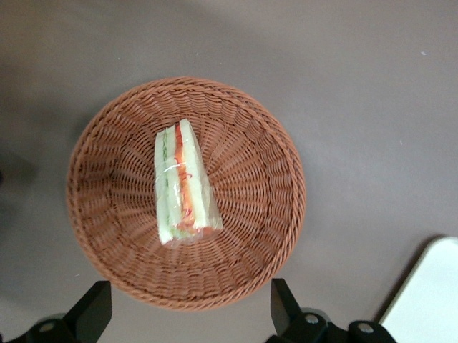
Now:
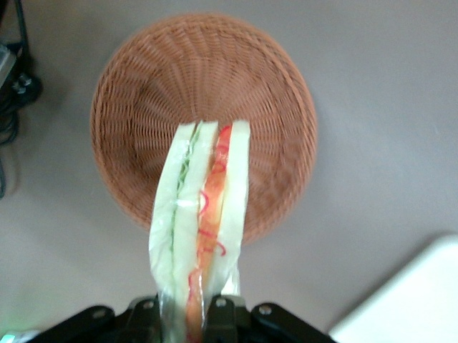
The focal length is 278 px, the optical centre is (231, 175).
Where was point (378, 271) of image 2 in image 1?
[383, 281]
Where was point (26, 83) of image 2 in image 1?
out of view
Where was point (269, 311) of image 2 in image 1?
on the gripper
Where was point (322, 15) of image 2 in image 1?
[277, 59]
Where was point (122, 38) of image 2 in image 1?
[85, 111]
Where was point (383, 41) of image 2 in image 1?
[336, 72]
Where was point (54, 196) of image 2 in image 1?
[32, 289]
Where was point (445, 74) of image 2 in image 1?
[393, 92]
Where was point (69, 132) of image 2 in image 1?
[41, 216]
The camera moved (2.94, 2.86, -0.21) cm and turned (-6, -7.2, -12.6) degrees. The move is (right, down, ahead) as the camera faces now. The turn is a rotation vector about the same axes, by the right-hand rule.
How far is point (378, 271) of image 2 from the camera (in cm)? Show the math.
Match in image 1: (383, 281)
Lens distortion: small
Corrected for the turn = (383, 281) rotated by (6, 7.2, 12.6) degrees = (399, 290)
Disparity in x = 399 - 378 = 21 px
Pixels from centre = 399 - 231 = 168 px
Depth = (focal length * move right - pixels from centre * move ahead) / disparity = (278 * 2.94 - 168 * (-0.21)) / 21 = (817.32 - (-35.28)) / 21 = 852.6 / 21 = 40.6 cm
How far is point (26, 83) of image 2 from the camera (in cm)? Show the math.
Match in image 1: out of view, so can't triangulate
Depth by eye: about 39.5 cm
